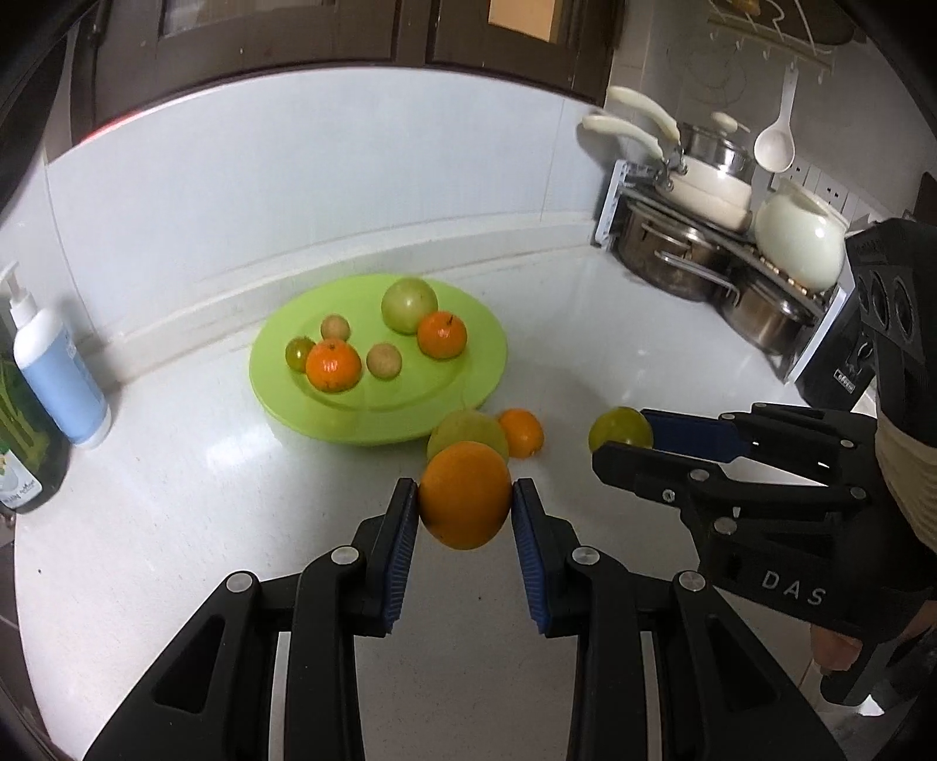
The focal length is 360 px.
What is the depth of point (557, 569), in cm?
7.2
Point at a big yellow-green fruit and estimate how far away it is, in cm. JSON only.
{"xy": [622, 424], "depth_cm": 14.2}
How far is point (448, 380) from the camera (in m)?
0.28
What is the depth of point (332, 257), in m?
0.34
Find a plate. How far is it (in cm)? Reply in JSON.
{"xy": [404, 408], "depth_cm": 25.7}
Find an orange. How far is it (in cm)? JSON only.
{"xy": [463, 495], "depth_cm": 10.5}
